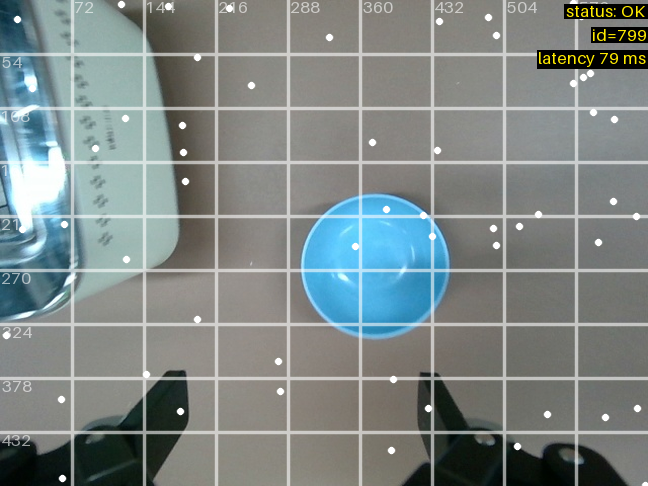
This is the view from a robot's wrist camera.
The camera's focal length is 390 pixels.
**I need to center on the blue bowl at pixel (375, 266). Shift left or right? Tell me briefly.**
Should be right.

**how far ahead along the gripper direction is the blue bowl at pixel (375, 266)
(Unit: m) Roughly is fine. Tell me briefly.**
Approximately 0.24 m.

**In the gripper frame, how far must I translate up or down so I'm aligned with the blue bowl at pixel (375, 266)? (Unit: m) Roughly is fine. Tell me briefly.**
Estimate: 0.02 m up.

